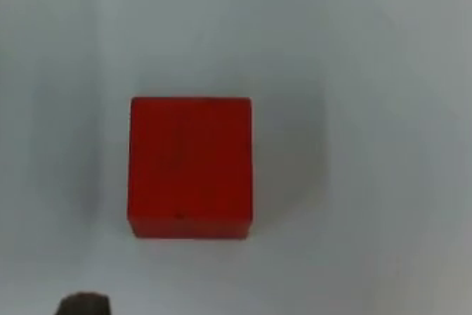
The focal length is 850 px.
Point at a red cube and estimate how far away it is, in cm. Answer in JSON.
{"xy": [190, 165], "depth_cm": 33.4}
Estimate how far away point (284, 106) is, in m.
0.392
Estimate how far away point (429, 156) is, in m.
0.380
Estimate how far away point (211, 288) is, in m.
0.368
